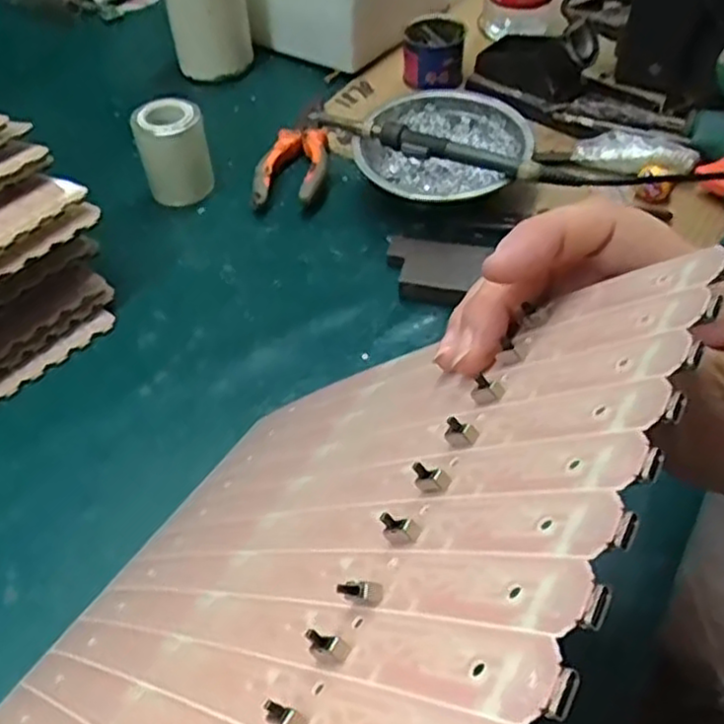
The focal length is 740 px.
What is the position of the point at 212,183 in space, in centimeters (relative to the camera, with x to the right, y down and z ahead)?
(-11.5, -13.7, 57.0)

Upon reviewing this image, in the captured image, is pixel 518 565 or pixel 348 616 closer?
pixel 518 565

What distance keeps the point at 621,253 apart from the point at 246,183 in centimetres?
39.9

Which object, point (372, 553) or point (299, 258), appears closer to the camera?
point (372, 553)

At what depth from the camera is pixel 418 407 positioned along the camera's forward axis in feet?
0.826

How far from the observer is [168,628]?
251 millimetres

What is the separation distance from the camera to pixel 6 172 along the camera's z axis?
1.433 ft

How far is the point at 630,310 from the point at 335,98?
500mm

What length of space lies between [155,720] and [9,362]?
30.1cm

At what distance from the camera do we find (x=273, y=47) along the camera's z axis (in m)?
0.688

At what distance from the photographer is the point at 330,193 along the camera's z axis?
0.563 meters

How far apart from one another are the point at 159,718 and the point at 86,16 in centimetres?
73.4

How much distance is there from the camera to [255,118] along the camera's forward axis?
0.632 metres

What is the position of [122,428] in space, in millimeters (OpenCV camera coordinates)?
(-138, 38, 426)

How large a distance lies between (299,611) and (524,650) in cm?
7.9

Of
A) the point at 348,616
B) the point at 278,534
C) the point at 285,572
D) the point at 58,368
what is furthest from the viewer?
the point at 58,368

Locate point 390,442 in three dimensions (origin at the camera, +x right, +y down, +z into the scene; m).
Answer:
(0.009, 0.027, 0.245)

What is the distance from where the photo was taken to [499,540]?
165 mm

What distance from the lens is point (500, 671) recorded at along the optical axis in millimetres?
136

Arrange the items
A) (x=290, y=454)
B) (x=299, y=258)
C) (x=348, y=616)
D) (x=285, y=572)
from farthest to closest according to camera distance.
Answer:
(x=299, y=258)
(x=290, y=454)
(x=285, y=572)
(x=348, y=616)

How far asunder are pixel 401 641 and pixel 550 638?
3.8 cm

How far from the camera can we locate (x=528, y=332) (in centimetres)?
23.5
